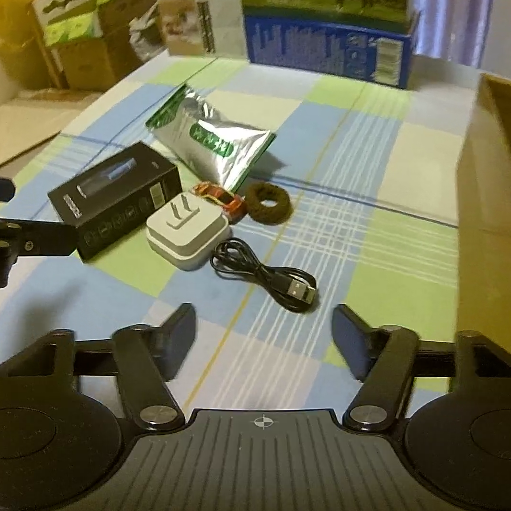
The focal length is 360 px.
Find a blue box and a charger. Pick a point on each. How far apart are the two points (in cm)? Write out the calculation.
Blue box: pixel (358, 52), depth ~ 49.4 cm
Charger: pixel (187, 228), depth ~ 30.6 cm
Offset across the image ~ 34.1 cm
Depth offset = 49.4 - 30.6 = 18.8 cm
Straight-line distance = sqrt(offset across the image**2 + depth offset**2) = sqrt(34.1**2 + 18.8**2) = 38.9 cm
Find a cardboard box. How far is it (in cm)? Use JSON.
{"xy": [113, 198], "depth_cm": 31.7}
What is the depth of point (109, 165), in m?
0.354
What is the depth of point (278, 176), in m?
0.385
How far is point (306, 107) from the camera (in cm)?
48.1
